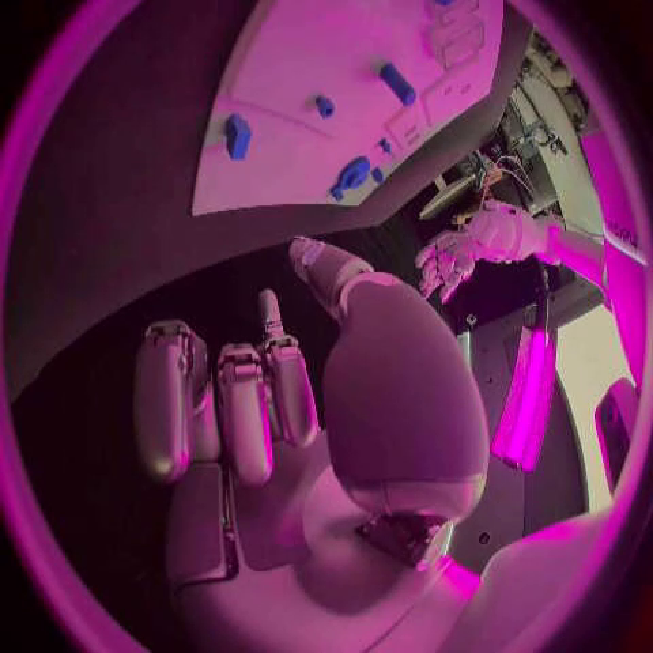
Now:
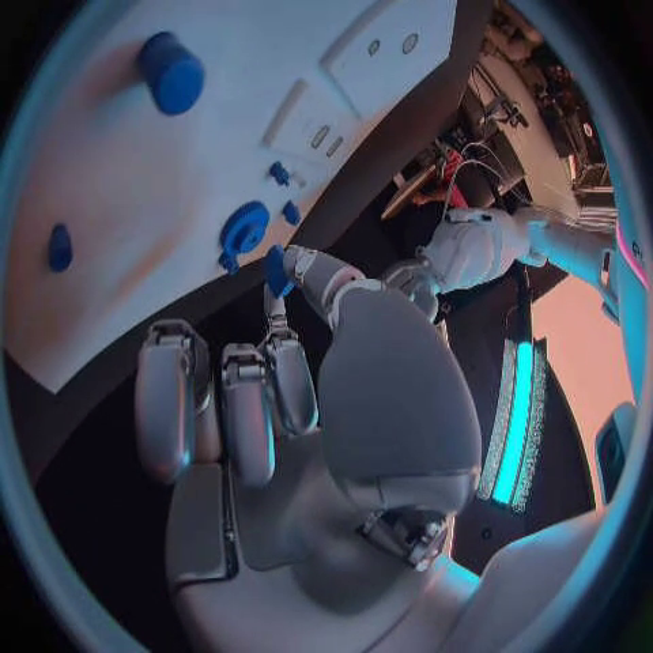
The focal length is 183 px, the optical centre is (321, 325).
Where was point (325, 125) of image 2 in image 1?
[414, 126]
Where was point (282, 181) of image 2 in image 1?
[386, 150]
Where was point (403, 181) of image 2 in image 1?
[444, 185]
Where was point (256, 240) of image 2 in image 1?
[360, 182]
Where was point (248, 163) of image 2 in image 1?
[375, 132]
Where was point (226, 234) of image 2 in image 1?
[345, 172]
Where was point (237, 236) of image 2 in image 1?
[350, 175]
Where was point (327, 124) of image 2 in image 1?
[415, 125]
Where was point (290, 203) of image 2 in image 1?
[378, 168]
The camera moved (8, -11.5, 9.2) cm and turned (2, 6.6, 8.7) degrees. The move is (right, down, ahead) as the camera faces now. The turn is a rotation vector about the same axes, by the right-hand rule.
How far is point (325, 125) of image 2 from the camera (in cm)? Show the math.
Match in image 1: (414, 126)
Lens distortion: too large to triangulate
Depth by eye ~ 13.6 cm
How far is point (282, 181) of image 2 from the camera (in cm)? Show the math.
Match in image 1: (386, 150)
Lens distortion: too large to triangulate
Depth by eye ~ 15.5 cm
